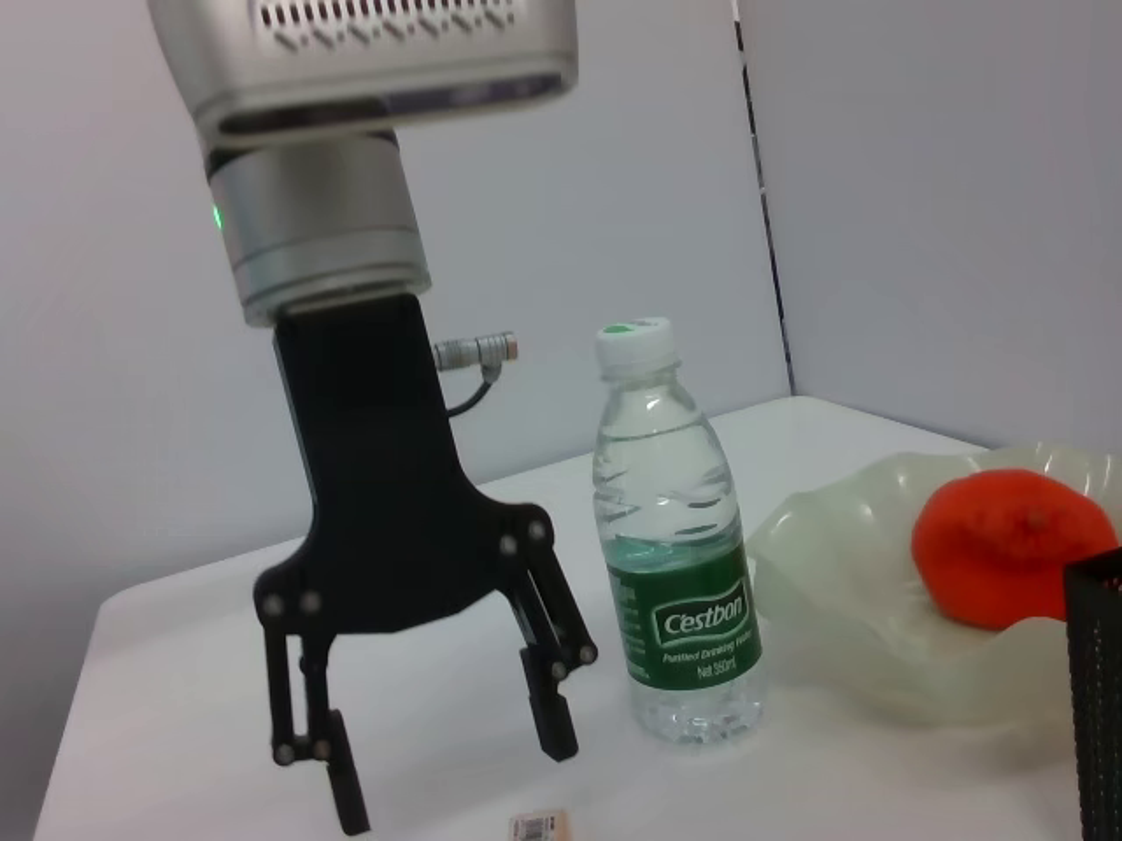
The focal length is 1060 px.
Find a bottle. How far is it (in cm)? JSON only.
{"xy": [668, 515], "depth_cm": 42.7}
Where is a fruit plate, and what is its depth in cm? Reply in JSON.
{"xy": [940, 670], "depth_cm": 39.5}
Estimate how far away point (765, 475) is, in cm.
77.0
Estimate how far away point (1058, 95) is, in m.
0.59
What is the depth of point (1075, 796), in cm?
37.8
